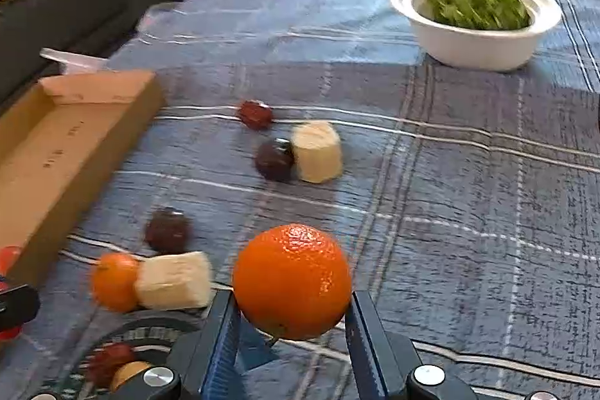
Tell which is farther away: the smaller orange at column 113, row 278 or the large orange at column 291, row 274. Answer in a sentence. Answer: Of the smaller orange at column 113, row 278 and the large orange at column 291, row 274, the one farther from the camera is the smaller orange.
